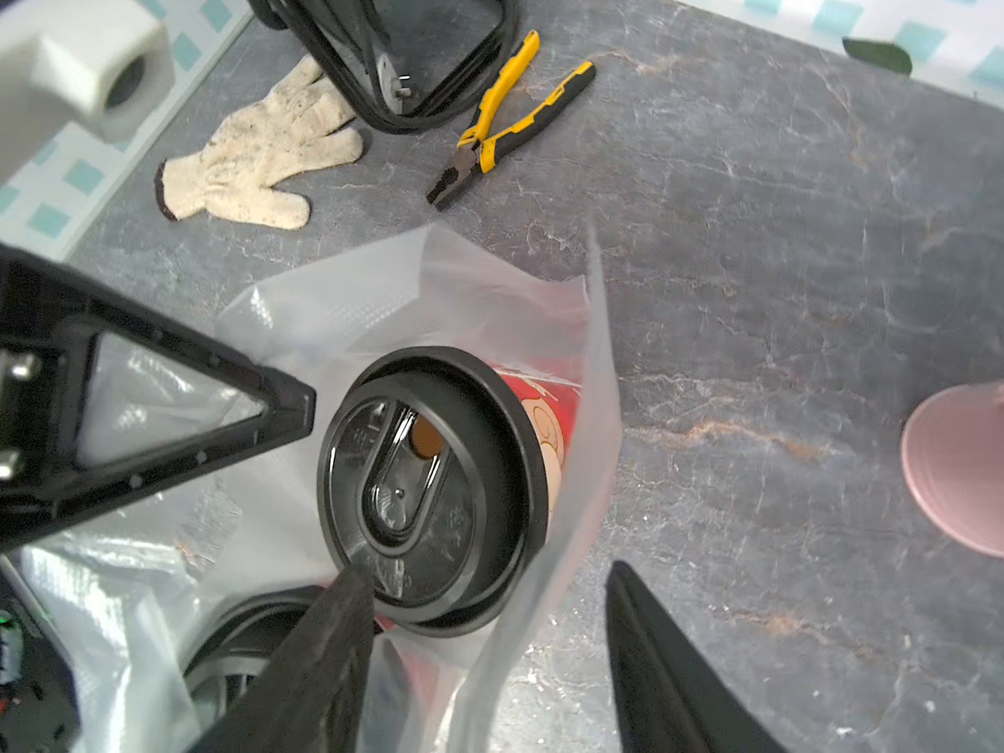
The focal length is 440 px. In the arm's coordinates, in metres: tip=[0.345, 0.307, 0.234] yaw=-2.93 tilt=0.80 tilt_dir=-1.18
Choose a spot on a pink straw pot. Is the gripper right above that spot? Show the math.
Pink straw pot: at (1000, 494)
Spot straight below the gripper: (547, 537)
Offset right in the picture ≈ 0.223 m
Offset up in the picture ≈ 0.026 m
Picture right, in the arm's axes = (cos(yaw), sin(yaw)) = (cos(-2.93), sin(-2.93)) = (-0.978, -0.210)
Picture up, in the arm's axes = (-sin(yaw), cos(yaw)) = (0.210, -0.978)
Move = offset right * picture right + offset up * picture up = 0.223 * (-0.978, -0.210) + 0.026 * (0.210, -0.978) = (-0.213, -0.072) m
Target = tip + move = (0.345, 0.307) + (-0.213, -0.072) = (0.132, 0.235) m
Distance to move = sqrt((-0.213)^2 + (-0.072)^2) = 0.225 m
Lined up (within 0.02 m)? 0.225 >= 0.02, so no
